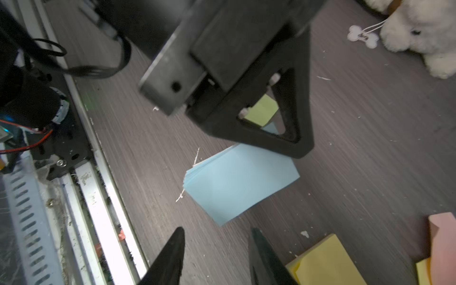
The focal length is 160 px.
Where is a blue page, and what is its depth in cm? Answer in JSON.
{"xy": [246, 174], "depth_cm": 11.8}
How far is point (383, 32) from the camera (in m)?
0.290
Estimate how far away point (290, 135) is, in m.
0.111
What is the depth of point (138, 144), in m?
0.244
